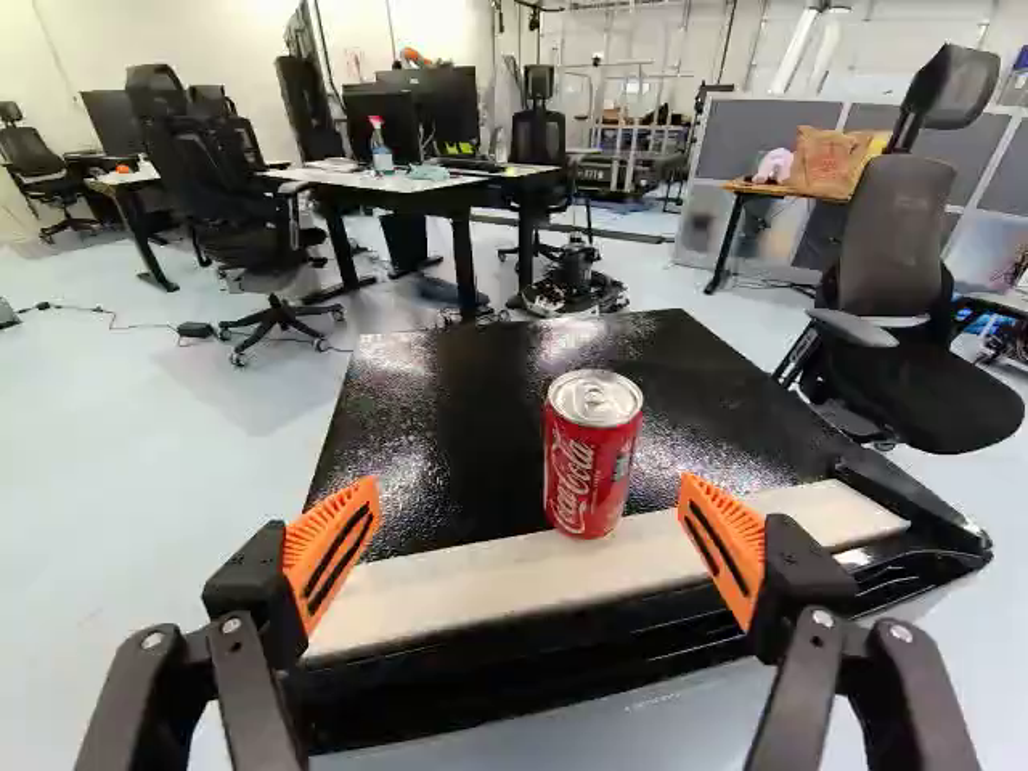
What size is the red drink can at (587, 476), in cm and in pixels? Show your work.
Actual size ~ 11.1 cm
Edges: (583, 538), (596, 370)
Size in pixels = sqrt((596 - 583)**2 + (538 - 370)**2) = 169 px
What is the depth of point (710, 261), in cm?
319.1
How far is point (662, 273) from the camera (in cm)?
320.3
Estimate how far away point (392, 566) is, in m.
0.240
